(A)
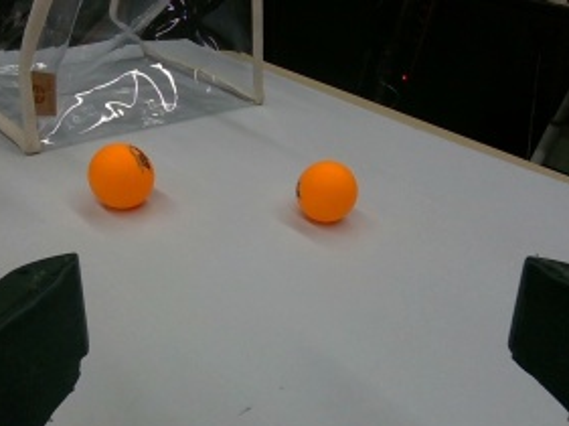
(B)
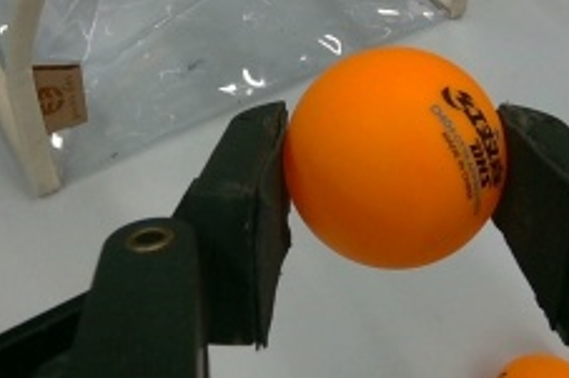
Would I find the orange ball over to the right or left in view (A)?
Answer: left
